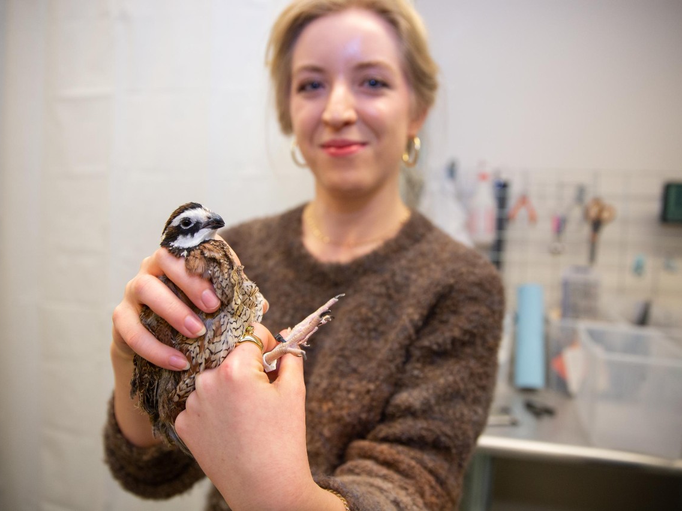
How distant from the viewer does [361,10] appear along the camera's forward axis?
0.59 m

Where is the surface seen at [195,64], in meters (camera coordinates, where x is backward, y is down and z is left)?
(-0.56, -0.26, 0.19)

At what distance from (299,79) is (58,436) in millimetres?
625

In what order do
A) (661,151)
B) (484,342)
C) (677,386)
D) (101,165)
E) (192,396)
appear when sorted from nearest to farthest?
(192,396) < (101,165) < (484,342) < (677,386) < (661,151)

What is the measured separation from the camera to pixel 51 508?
24.5 inches

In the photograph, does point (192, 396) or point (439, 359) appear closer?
point (192, 396)

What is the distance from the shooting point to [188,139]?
0.57 m

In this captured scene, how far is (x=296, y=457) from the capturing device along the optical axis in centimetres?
35

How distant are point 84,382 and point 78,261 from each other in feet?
0.57

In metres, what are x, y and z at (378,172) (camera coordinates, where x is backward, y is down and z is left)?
(-0.63, -0.13, -0.06)

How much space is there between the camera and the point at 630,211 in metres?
1.40

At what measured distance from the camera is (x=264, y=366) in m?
0.38

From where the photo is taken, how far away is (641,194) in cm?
135

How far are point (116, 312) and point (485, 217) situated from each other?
53.8 inches

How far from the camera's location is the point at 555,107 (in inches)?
52.6

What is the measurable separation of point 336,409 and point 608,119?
127 cm

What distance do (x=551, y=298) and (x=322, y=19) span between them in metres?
1.34

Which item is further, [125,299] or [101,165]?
[101,165]

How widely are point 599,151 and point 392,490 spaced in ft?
4.29

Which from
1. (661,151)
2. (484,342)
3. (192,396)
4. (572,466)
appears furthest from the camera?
(572,466)

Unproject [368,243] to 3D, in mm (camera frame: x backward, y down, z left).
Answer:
(-688, -20, -46)

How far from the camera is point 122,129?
1.77 ft

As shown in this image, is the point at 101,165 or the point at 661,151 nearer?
the point at 101,165
